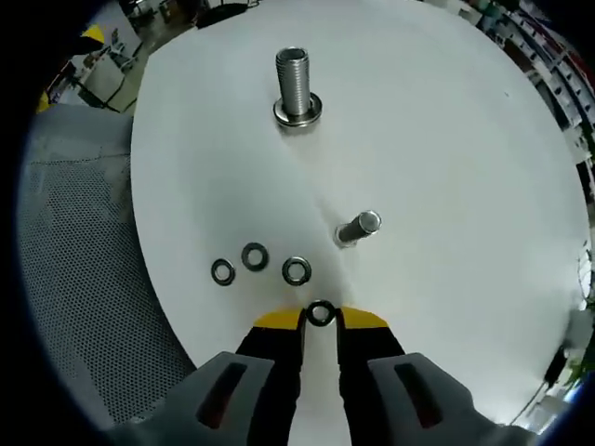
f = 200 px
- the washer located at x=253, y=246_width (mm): 19
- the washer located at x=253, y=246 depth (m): 0.126
